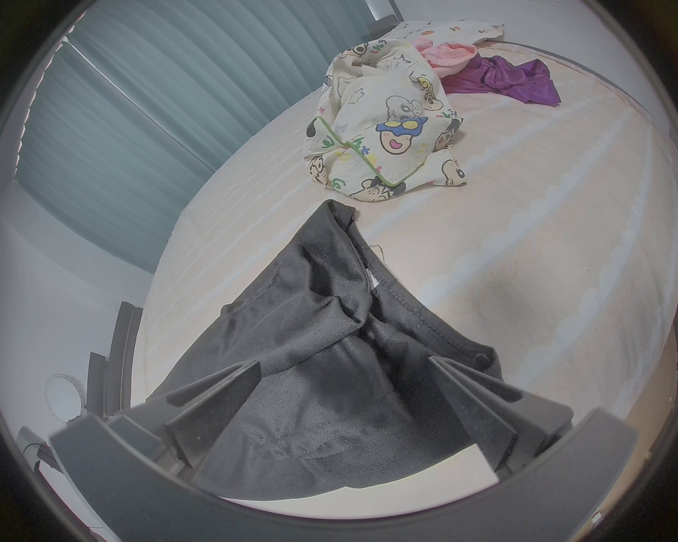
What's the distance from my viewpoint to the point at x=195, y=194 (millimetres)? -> 1277
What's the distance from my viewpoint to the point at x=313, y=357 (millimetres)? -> 124
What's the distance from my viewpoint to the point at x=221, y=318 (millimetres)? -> 206
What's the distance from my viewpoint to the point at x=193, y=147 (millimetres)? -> 997
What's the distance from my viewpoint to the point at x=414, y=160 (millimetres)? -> 142
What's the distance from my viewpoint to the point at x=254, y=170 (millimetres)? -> 438
